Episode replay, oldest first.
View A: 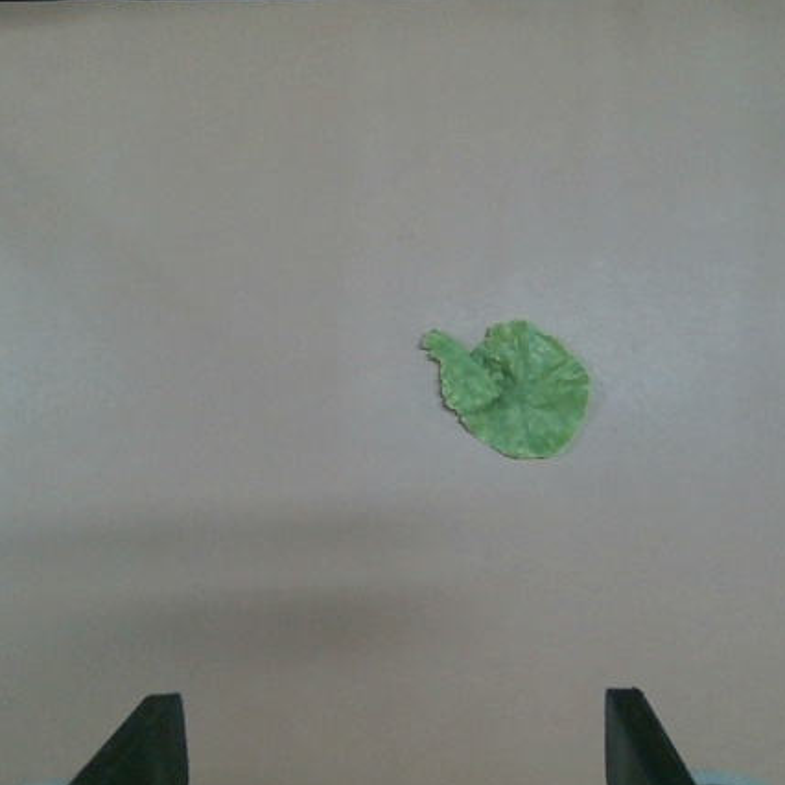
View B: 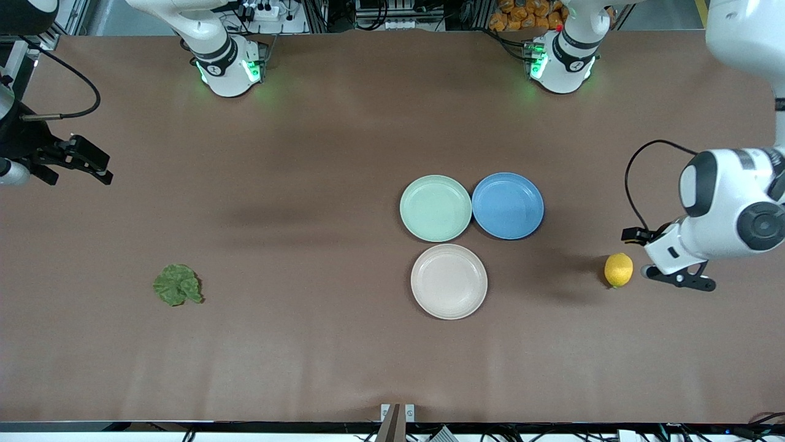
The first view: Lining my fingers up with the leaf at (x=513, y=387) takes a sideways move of 7 cm to the right.
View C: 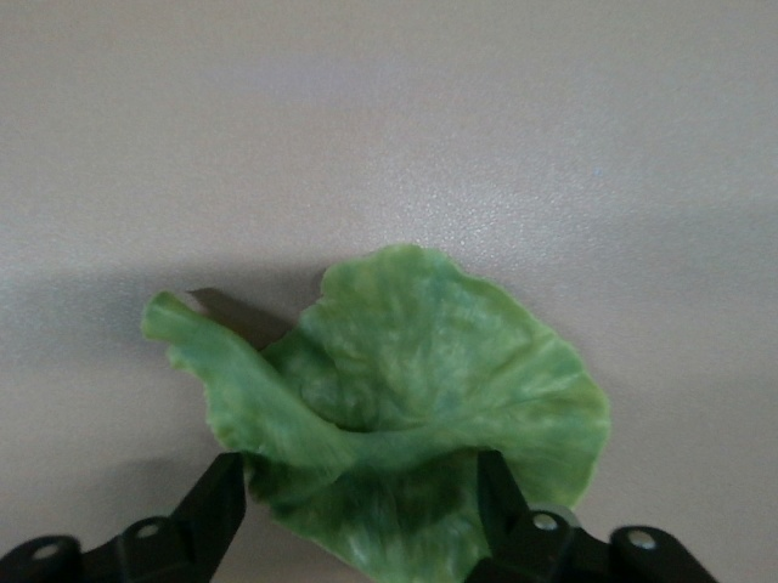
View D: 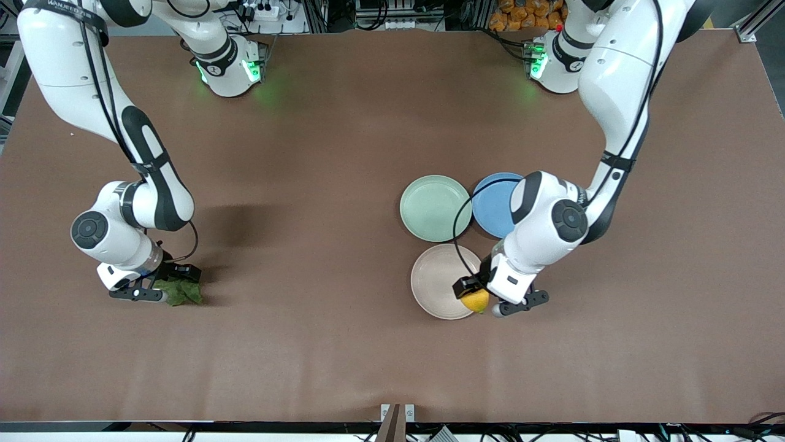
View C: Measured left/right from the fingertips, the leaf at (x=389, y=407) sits 1 cm to the right.
